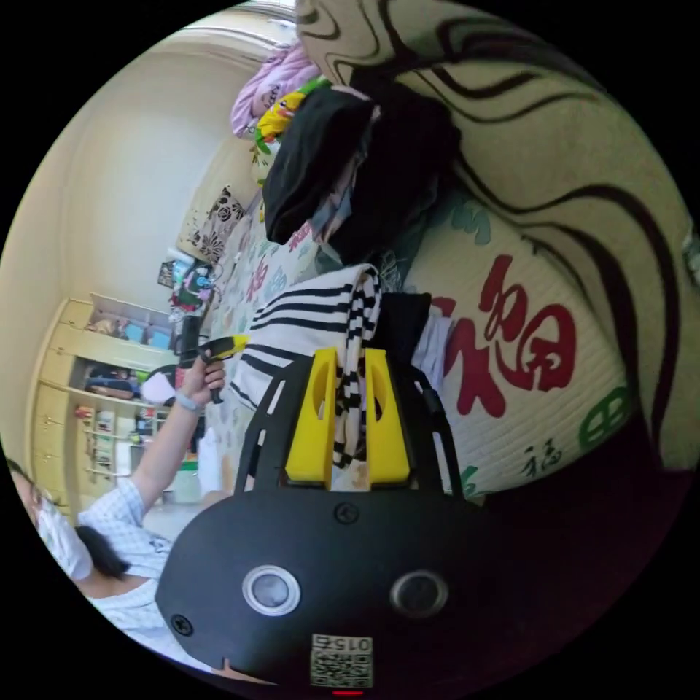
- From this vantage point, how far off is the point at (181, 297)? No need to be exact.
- 192 centimeters
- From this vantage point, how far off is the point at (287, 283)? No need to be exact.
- 43 centimeters
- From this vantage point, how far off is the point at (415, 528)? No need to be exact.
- 4 centimeters
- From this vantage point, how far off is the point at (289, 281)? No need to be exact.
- 42 centimeters
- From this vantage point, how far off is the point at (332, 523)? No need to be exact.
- 4 centimeters
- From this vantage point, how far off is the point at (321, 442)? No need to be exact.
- 7 centimeters
